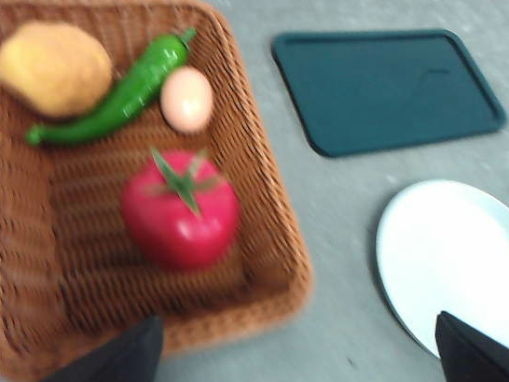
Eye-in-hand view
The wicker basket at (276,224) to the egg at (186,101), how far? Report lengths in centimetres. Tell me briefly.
Looks like 13.4 centimeters.
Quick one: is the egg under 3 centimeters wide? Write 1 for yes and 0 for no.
0
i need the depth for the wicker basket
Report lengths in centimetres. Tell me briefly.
Depth: 31.6 centimeters.
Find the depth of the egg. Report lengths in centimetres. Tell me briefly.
Roughly 35.4 centimeters.
